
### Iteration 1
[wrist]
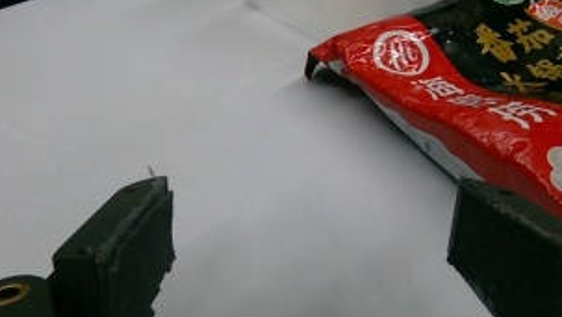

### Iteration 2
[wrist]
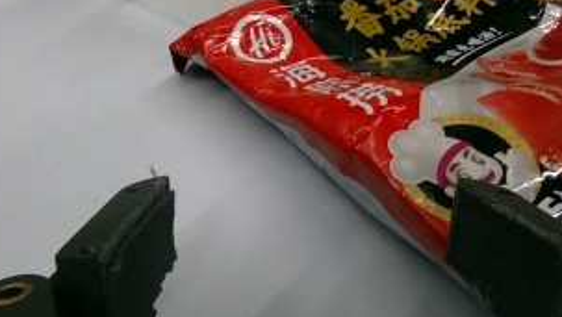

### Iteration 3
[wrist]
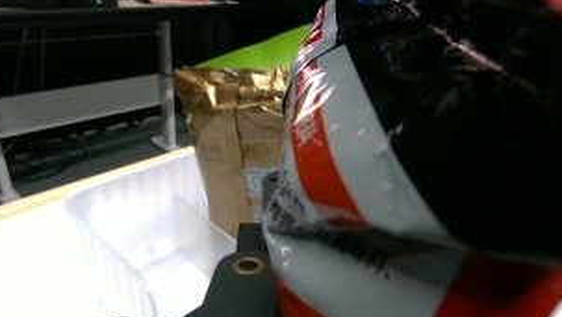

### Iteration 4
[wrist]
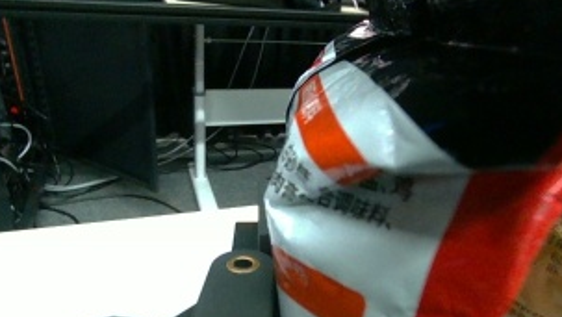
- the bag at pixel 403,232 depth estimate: 0.053 m
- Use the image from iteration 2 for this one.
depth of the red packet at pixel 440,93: 0.134 m
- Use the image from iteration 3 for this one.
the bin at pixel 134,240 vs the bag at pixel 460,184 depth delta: 0.300 m
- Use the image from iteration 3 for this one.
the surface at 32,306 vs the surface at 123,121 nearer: the surface at 32,306
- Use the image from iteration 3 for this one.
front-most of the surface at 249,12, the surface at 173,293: the surface at 173,293
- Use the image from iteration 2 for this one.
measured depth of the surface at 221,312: 0.128 m
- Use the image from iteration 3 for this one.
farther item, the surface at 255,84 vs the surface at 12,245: the surface at 12,245
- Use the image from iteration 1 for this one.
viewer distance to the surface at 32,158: 0.201 m
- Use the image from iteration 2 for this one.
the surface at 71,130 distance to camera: 0.195 m
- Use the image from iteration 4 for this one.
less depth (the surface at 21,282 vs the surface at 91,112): the surface at 21,282
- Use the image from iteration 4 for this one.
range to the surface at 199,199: 1.557 m
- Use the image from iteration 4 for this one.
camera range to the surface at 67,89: 1.436 m
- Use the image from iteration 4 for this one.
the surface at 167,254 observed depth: 0.322 m
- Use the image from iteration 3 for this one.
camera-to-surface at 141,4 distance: 1.275 m
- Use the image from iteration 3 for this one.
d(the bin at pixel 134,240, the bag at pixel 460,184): 0.342 m
